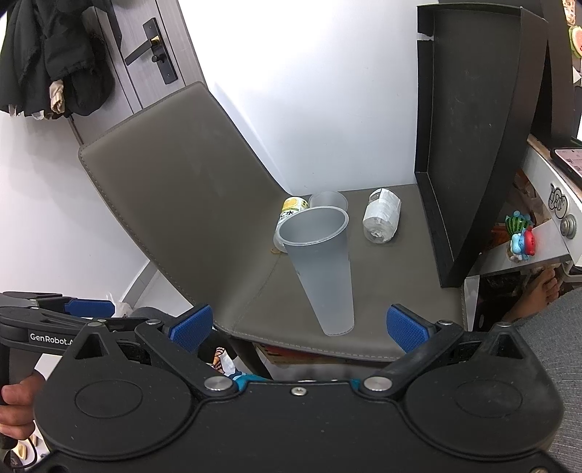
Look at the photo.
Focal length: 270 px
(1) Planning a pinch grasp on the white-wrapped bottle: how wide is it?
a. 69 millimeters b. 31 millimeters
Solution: a. 69 millimeters
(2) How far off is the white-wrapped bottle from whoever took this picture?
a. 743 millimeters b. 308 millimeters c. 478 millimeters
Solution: c. 478 millimeters
